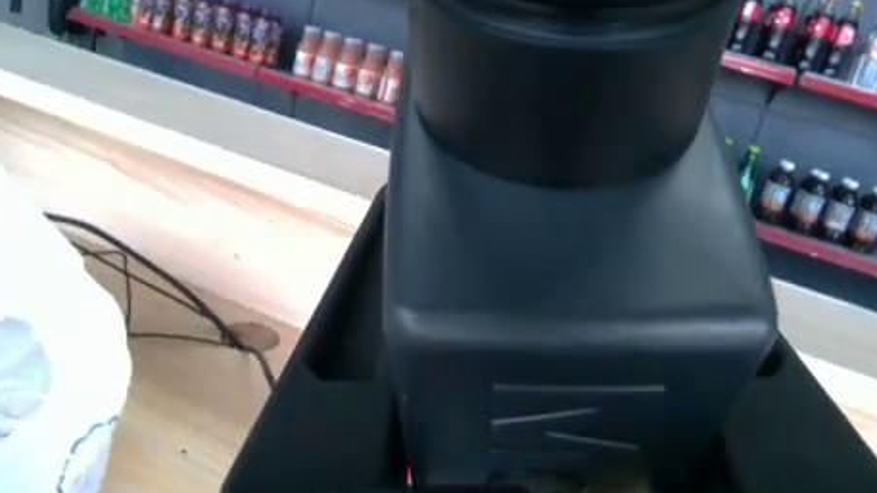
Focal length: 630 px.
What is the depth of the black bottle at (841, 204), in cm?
161.0
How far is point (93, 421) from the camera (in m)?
0.300
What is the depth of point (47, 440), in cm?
27.3
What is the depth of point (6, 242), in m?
0.311
